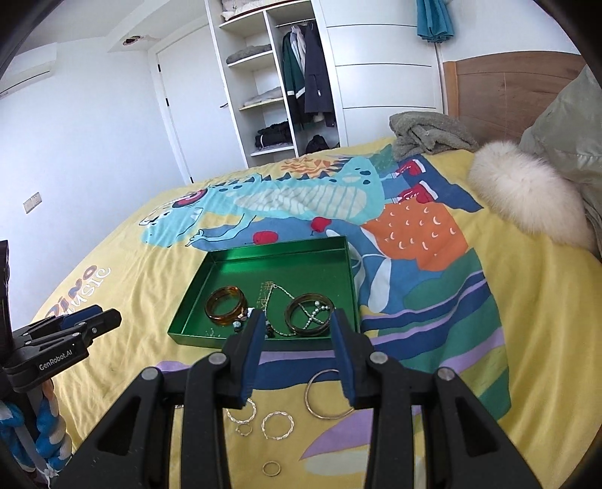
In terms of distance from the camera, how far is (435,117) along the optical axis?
599 mm

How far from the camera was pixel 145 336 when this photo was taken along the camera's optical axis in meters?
0.37

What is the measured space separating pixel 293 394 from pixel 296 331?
0.304 ft

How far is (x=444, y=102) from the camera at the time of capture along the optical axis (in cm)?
101.6

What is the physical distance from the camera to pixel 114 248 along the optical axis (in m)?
0.75

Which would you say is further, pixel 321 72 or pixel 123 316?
pixel 321 72

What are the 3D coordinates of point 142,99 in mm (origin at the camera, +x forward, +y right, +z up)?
(1625, -1657, 1644)

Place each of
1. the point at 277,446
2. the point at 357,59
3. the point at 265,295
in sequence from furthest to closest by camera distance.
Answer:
1. the point at 357,59
2. the point at 265,295
3. the point at 277,446

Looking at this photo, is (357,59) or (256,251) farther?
(357,59)

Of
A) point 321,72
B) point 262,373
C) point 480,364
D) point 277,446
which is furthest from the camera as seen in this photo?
point 321,72

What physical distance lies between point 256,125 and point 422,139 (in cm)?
150.6

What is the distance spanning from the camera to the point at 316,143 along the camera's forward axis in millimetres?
1628

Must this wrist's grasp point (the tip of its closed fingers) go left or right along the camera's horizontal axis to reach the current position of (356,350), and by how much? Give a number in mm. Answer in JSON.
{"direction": "right", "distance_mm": 22}

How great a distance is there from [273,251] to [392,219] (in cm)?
27.1

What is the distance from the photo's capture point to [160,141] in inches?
79.60

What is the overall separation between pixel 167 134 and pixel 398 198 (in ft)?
8.65

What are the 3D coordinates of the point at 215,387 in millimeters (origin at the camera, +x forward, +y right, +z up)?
(63, -27, -44)

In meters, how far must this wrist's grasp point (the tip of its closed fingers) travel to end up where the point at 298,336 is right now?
0.21

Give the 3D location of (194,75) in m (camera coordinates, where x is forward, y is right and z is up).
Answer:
(1.644, -1.046, 1.800)

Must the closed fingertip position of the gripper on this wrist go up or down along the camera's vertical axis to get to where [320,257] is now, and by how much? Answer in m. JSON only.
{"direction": "up", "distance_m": 0.029}

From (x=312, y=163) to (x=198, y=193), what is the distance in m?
0.55

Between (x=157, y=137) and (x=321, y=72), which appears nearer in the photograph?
(x=321, y=72)

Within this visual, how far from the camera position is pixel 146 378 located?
60 mm

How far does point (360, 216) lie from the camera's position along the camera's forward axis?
52.7 cm

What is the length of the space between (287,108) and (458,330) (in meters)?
1.60

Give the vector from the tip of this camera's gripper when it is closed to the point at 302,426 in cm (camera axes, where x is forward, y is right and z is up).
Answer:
(8.7, 0.4, -16.7)

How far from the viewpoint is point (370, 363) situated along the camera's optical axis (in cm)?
7.3
